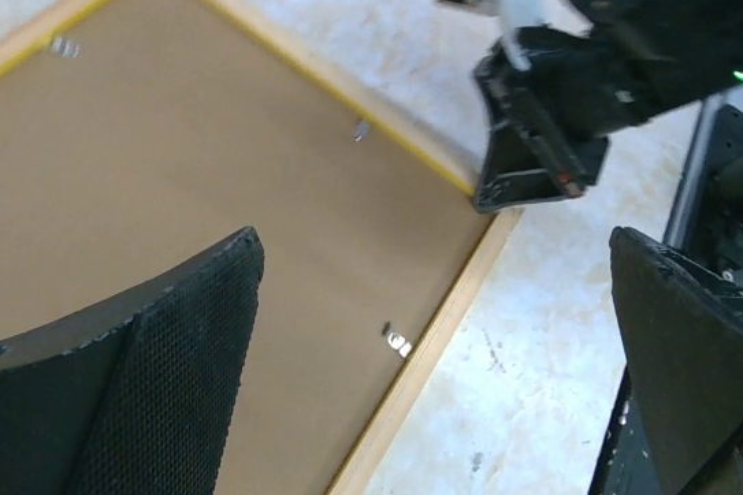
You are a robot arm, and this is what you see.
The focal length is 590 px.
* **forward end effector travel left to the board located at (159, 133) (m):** 0.183
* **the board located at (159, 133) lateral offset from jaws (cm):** left: 18.2
